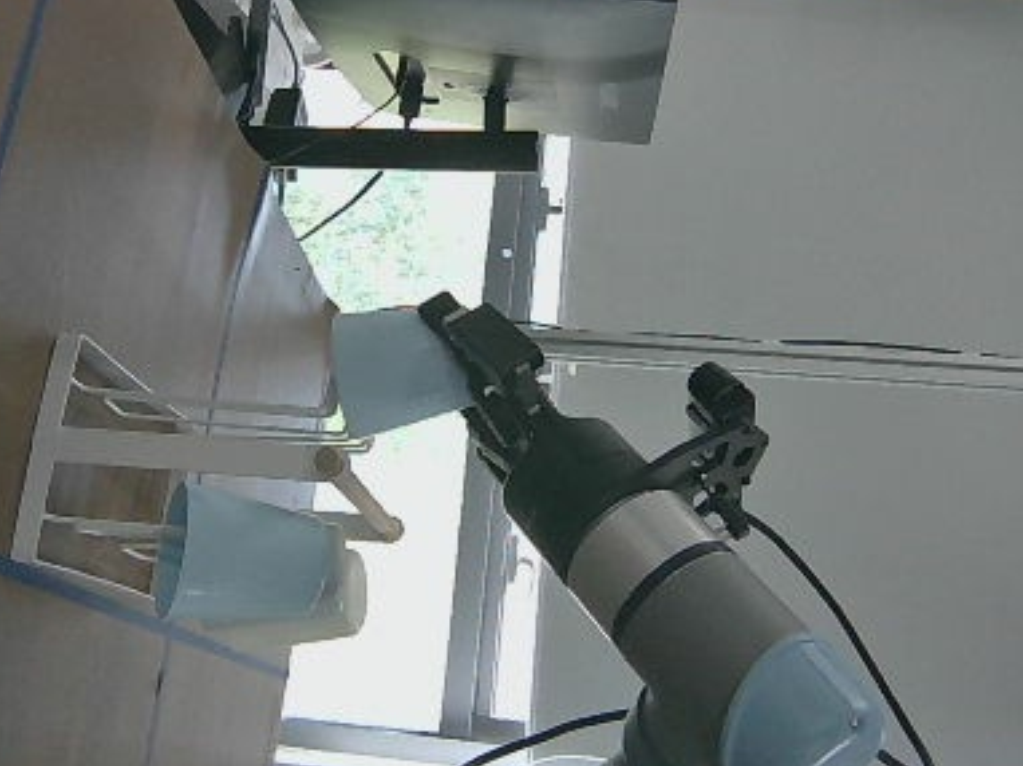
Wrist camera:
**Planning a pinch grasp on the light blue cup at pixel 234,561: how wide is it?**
2.6in

